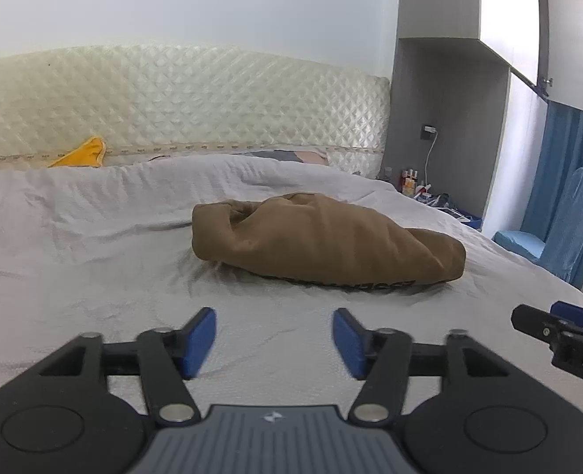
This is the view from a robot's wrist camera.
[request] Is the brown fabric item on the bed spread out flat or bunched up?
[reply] The brown fabric item is bunched up.
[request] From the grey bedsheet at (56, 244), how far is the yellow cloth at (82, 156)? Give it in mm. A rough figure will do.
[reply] Roughly 431 mm.
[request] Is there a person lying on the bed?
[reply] No, there is no person lying on the bed.
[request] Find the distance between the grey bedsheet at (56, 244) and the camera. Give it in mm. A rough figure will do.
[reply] Estimated at 604 mm.
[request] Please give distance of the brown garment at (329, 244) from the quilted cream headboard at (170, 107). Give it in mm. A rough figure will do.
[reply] Around 826 mm.
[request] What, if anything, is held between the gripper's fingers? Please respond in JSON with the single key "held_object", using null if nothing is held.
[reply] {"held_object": null}
